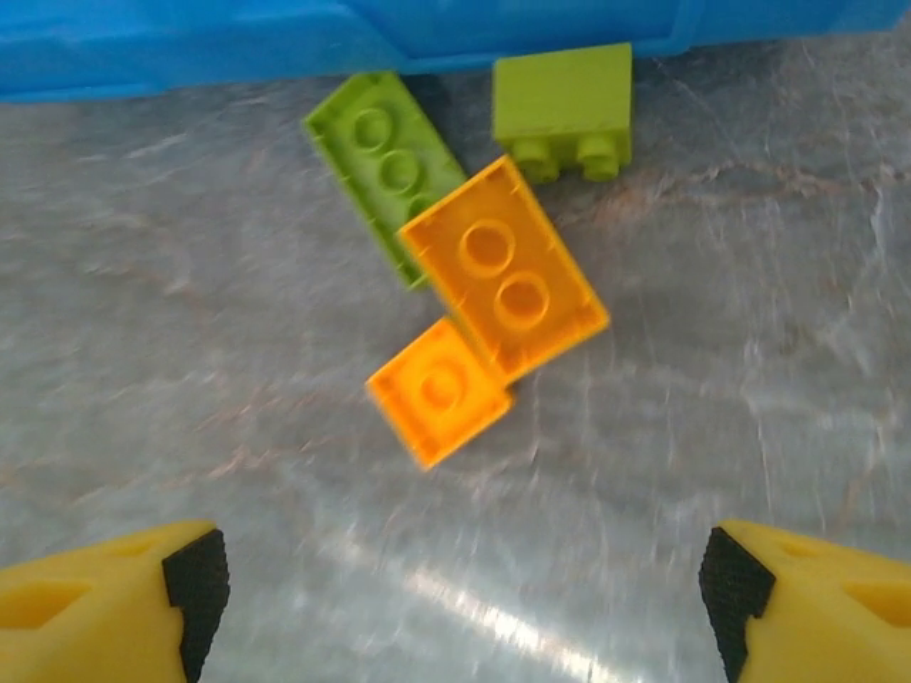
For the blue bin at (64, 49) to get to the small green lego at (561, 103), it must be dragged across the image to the right.
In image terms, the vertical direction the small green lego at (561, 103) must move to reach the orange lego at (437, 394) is down.
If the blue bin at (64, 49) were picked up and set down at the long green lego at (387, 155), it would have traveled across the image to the right.
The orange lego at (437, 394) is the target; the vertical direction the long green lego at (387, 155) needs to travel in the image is down.
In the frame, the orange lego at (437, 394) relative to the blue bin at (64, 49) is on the right.
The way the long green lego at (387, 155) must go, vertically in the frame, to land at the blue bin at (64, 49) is up.
